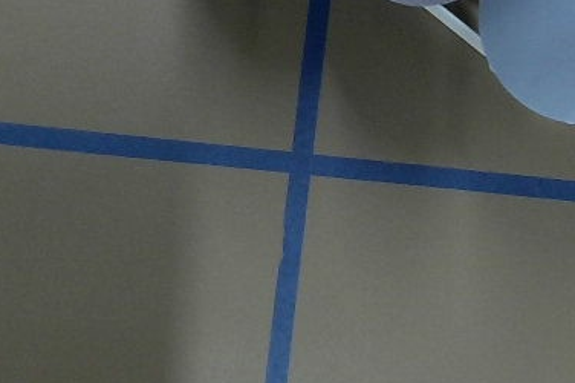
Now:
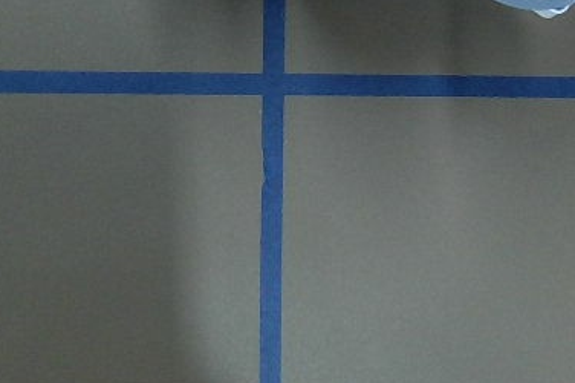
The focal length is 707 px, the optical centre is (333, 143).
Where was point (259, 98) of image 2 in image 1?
[285, 176]
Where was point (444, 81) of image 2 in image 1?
[466, 176]
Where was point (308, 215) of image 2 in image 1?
[322, 295]
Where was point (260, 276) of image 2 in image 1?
[269, 353]
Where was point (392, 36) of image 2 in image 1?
[420, 127]
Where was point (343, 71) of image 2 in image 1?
[369, 156]
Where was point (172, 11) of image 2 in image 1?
[209, 83]
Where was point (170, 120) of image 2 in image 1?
[195, 189]
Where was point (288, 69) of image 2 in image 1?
[317, 150]
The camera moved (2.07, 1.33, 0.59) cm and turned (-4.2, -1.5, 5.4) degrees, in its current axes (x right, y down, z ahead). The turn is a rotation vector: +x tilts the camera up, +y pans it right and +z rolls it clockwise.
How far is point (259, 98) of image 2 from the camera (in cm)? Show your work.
In image 1: (285, 176)
Lens distortion: small
Corrected for the turn = (285, 176) rotated by (4.2, 1.5, -5.4) degrees = (304, 128)
Parallax in x = 304 - 259 = 45 px
Pixels from centre = 304 - 333 = -29 px
Depth = (focal length * move right - pixels from centre * move ahead) / parallax = (707 * 2.07 - (-29) * 0.59) / 45 = (1463.49 - (-17.11)) / 45 = 1480.6 / 45 = 32.9 cm
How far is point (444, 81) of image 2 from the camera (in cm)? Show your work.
In image 1: (466, 176)
Lens distortion: small
Corrected for the turn = (466, 176) rotated by (4.2, 1.5, -5.4) degrees = (485, 111)
Parallax in x = 485 - 444 = 41 px
Pixels from centre = 485 - 333 = 152 px
Depth = (focal length * move right - pixels from centre * move ahead) / parallax = (707 * 2.07 - 152 * 0.59) / 41 = (1463.49 - 89.68) / 41 = 1373.81 / 41 = 33.5 cm
